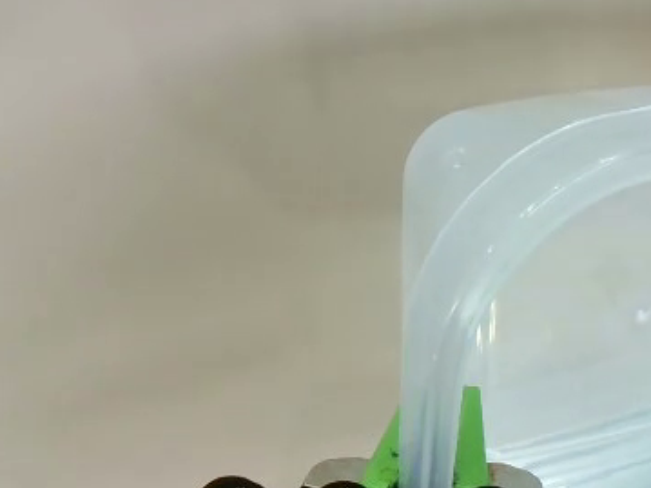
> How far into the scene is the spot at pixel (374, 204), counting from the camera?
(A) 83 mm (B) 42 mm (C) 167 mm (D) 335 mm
(D) 335 mm
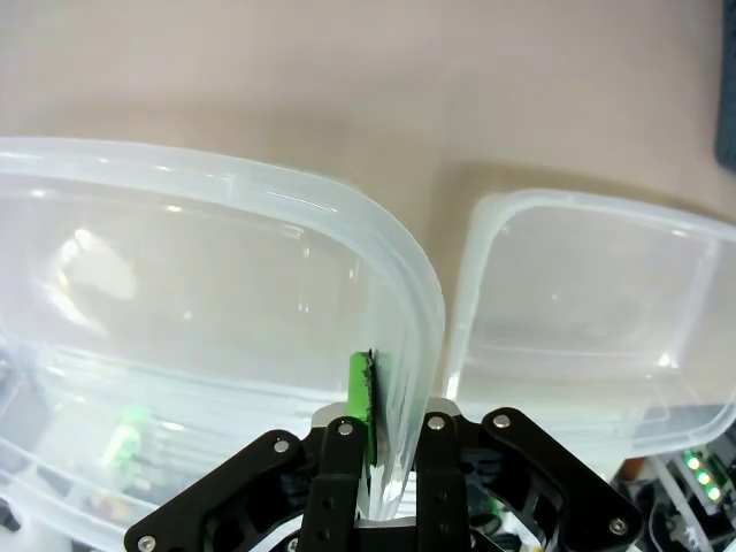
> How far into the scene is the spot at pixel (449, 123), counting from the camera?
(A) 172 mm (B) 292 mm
(B) 292 mm
